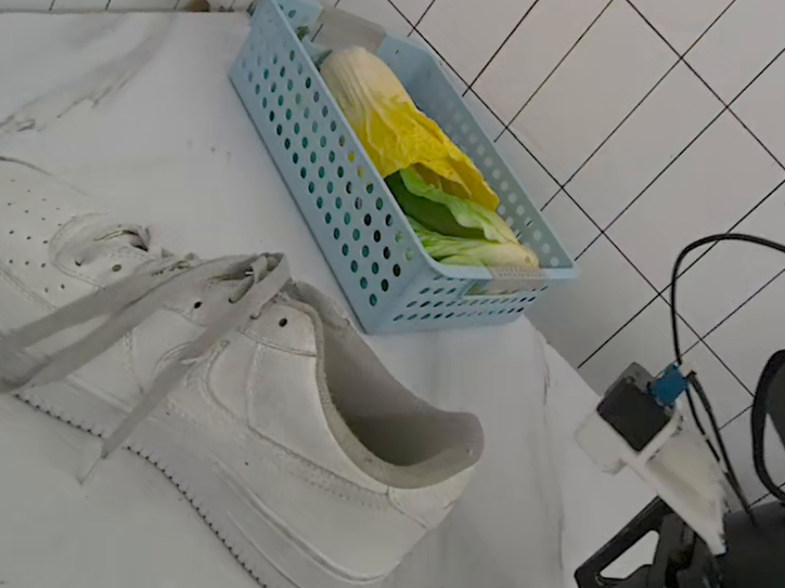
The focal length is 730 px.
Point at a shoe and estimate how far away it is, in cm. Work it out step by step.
Position in the image: (198, 360)
Endpoints: (117, 447), (255, 254)
Span in pixels = √((255 − 117)² + (447 − 254)²) = 237 px
True span ≈ 10.7 cm
Depth = focal length × true span ÷ span in pixels = 730 × 10.7 ÷ 237 = 33.0 cm
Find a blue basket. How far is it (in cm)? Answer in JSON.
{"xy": [401, 291], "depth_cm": 49.1}
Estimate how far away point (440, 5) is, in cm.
70.0
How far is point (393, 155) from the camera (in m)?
0.534
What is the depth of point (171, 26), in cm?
58.9
